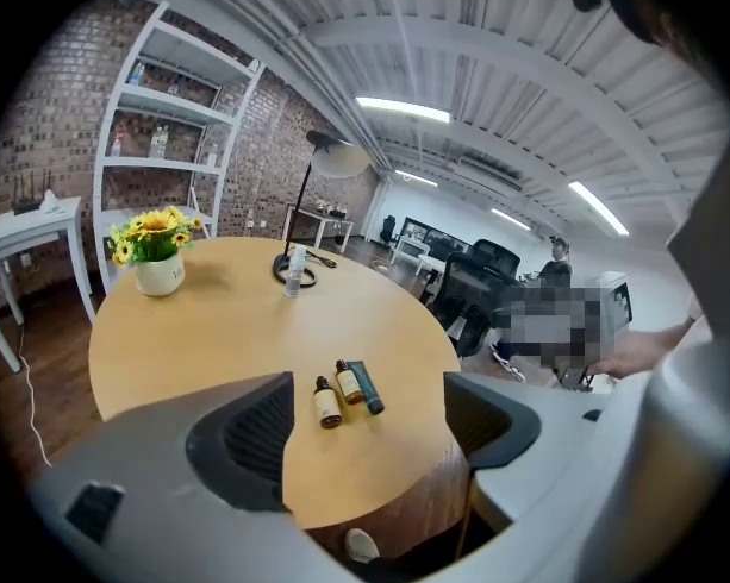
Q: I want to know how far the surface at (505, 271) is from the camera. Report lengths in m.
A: About 0.92 m.
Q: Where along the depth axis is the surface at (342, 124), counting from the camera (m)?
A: About 2.67 m.
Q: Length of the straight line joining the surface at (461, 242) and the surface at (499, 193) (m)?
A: About 1.65 m.
